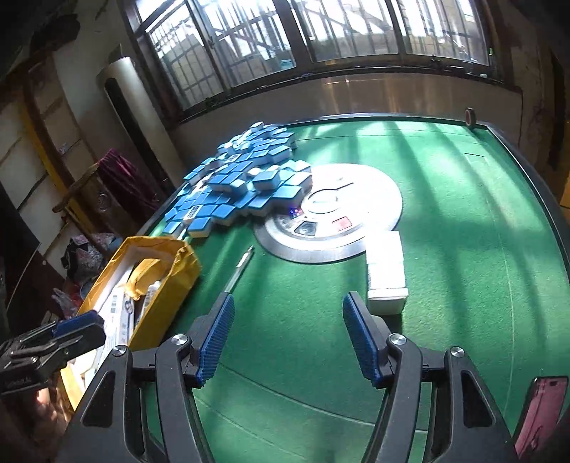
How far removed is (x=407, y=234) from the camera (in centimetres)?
23.9

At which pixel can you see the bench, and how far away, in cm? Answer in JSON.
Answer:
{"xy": [463, 221], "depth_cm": 21.9}

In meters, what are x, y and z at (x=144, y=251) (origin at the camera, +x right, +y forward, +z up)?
(-0.279, 0.364, -0.021)

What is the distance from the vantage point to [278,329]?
0.211 meters

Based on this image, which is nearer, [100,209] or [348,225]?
[348,225]

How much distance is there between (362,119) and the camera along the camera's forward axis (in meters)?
0.546

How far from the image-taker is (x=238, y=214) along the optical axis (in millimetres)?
371

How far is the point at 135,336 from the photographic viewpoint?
0.623ft

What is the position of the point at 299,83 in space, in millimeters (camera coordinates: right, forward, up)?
(81, 1095, 968)

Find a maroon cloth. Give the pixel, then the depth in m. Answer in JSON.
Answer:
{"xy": [123, 171], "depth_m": 0.878}

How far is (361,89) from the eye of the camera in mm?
993

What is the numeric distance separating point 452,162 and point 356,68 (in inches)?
40.52

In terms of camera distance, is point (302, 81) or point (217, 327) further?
point (302, 81)

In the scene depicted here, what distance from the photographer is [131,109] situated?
3.783 ft

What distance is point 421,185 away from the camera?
0.289 metres

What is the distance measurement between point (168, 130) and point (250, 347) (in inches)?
81.09

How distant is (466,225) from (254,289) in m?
0.287

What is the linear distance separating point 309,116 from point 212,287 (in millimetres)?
1317

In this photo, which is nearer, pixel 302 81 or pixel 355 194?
pixel 355 194
